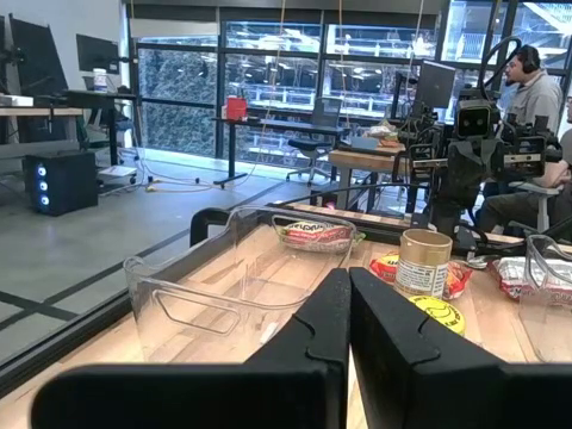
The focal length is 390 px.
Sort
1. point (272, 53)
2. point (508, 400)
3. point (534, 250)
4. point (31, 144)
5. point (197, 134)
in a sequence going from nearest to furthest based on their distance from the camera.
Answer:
point (508, 400)
point (534, 250)
point (31, 144)
point (272, 53)
point (197, 134)

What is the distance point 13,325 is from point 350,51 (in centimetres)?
402.7

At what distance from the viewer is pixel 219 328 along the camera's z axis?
32.9 centimetres

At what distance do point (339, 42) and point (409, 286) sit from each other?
14.734 feet

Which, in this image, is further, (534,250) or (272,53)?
(272,53)

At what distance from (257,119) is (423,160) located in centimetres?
415.2

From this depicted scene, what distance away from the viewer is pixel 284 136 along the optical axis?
15.645ft

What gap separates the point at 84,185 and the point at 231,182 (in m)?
1.67

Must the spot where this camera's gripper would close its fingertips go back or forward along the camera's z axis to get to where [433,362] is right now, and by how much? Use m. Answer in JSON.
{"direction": "back", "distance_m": 0.052}

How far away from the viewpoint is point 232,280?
0.56 m

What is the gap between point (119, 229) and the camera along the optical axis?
3.21 m

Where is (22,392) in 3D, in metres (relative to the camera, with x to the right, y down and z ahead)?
(-0.222, 0.151, 0.340)

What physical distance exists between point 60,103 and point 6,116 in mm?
694

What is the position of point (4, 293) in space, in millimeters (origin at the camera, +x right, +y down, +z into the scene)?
(-1493, 422, 2156)

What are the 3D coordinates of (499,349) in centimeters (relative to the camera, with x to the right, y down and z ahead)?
(24.9, 15.8, 42.6)

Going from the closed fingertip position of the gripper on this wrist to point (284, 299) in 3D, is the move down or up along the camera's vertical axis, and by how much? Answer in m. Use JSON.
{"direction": "down", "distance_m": 0.094}

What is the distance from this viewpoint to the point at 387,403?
0.07 metres

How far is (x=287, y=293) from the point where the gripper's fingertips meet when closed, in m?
0.44

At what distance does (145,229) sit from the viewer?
3.25 m

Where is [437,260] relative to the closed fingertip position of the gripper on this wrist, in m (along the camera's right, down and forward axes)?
(0.170, 0.036, 0.356)

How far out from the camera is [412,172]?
573mm

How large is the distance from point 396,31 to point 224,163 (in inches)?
102.87

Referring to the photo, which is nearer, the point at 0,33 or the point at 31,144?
the point at 31,144

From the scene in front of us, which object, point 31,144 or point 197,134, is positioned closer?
point 31,144

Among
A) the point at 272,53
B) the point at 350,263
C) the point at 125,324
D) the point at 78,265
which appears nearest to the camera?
the point at 125,324

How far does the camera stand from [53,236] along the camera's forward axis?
299.2cm

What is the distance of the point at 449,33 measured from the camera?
402.8cm
